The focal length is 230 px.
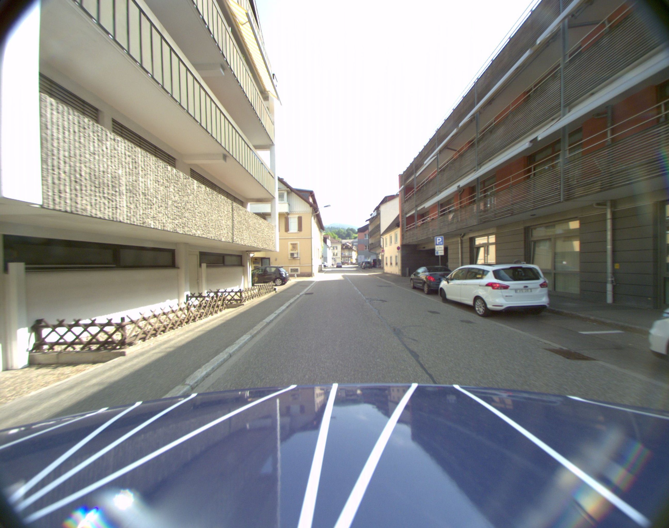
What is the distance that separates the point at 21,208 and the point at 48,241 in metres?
2.46

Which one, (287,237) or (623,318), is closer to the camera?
(623,318)

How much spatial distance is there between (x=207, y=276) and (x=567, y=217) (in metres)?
13.7

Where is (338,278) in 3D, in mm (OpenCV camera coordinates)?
(303, 1255, 24395)

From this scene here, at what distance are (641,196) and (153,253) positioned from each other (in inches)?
522

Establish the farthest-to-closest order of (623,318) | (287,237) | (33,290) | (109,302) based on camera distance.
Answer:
1. (287,237)
2. (623,318)
3. (109,302)
4. (33,290)

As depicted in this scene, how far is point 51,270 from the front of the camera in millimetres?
4259

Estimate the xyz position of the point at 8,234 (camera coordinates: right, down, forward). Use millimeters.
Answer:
(-5111, -504, 3664)

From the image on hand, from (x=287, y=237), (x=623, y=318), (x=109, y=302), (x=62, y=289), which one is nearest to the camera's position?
(x=62, y=289)

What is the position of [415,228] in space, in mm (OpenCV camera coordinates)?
(6834, -3241, 20052)

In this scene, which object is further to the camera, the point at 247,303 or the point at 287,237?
the point at 287,237

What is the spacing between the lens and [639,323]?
228 inches

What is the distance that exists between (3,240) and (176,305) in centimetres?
398

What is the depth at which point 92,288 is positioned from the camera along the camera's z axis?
4.85m

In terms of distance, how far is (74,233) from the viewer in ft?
12.4

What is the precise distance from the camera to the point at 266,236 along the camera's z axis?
424 inches

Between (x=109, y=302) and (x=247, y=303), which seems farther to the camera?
(x=247, y=303)

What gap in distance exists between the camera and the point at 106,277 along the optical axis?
5210 millimetres

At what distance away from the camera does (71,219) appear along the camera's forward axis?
300 centimetres

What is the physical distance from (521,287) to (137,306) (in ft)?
32.6

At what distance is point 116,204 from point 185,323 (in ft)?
11.7

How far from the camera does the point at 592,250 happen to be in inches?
311

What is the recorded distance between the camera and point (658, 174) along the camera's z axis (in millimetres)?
5228
